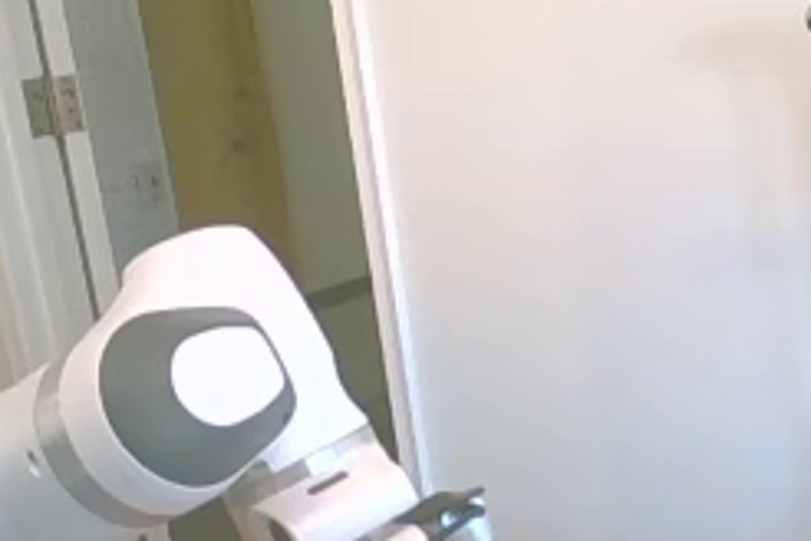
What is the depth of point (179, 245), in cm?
65.1
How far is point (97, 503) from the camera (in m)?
0.59
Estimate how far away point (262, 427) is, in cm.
60.0
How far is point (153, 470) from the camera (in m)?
0.57
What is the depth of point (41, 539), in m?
0.62
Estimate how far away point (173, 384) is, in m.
0.57
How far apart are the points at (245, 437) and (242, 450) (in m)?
0.007
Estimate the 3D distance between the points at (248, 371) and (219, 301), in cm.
5.0
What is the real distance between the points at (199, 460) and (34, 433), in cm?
8.2
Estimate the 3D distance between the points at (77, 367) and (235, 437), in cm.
7.8
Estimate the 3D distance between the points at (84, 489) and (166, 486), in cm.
4.1
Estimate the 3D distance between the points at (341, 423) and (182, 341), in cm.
11.2
